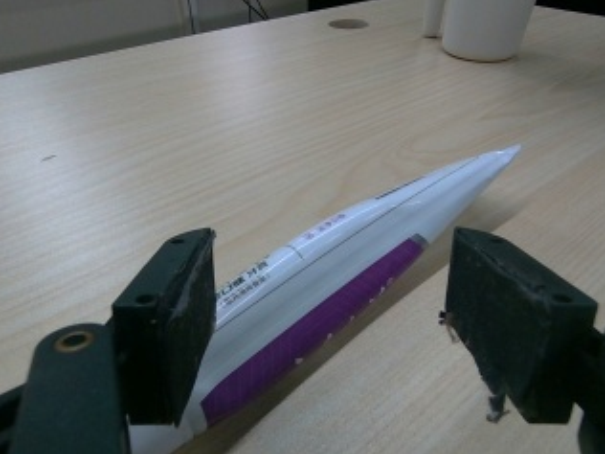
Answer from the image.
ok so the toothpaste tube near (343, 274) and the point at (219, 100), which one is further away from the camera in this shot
point at (219, 100)
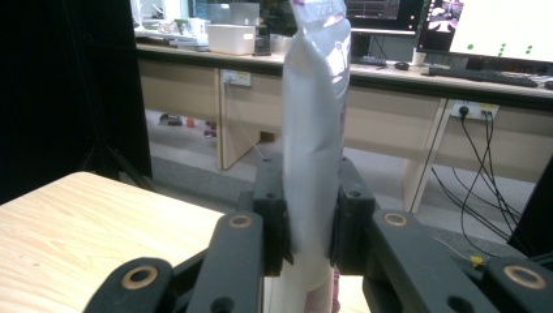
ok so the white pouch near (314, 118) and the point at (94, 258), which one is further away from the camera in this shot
point at (94, 258)
